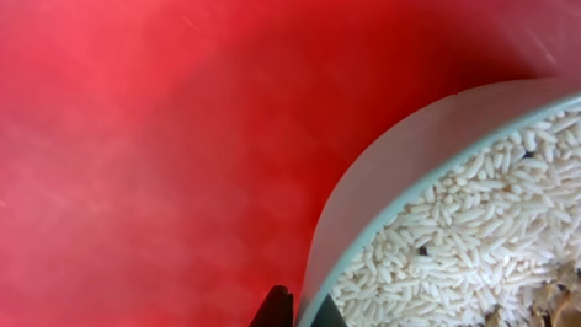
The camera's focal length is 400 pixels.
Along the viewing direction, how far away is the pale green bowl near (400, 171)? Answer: I'd say 8.2 centimeters.
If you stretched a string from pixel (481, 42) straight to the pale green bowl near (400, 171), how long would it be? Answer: approx 4.3 centimeters
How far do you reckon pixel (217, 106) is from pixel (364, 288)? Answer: About 6.6 centimeters.
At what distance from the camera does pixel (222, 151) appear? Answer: 11.0 centimeters.
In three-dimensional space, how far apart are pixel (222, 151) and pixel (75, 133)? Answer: It's about 4.0 centimeters.
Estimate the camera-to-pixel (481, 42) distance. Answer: The depth is 9.7 centimeters.
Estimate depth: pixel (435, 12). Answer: I'd estimate 9.4 centimeters.
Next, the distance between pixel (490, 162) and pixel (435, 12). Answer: Roughly 4.1 centimeters in a straight line.
